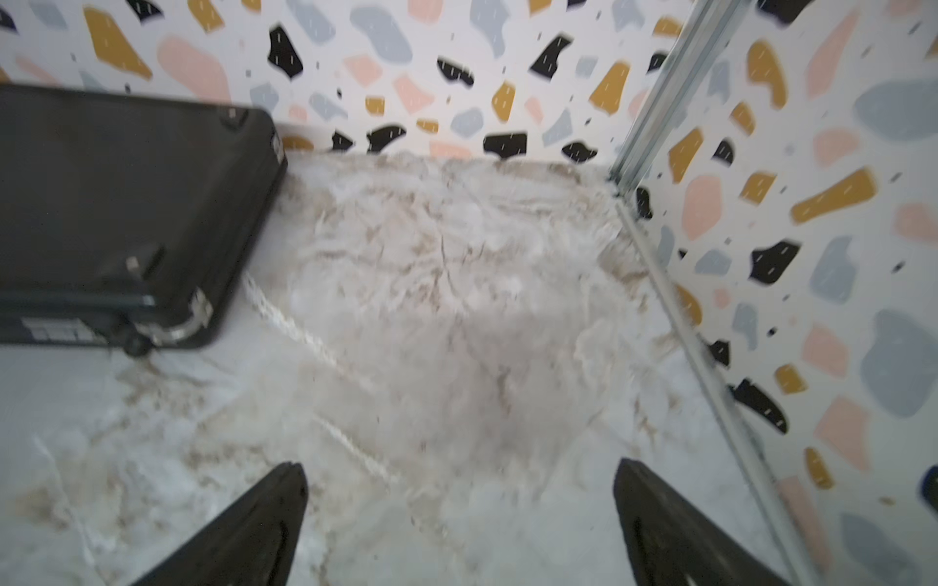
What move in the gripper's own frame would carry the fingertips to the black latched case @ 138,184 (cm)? 23.1 centimetres to the left, 4.7 centimetres up and 17.5 centimetres forward
